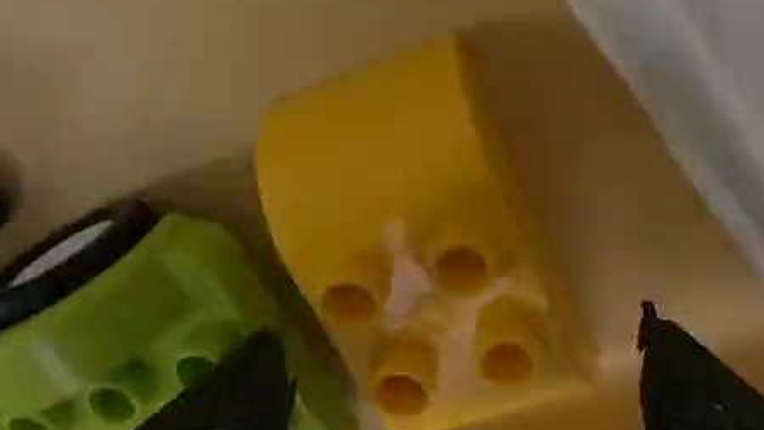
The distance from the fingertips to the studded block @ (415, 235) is 0.021 m.
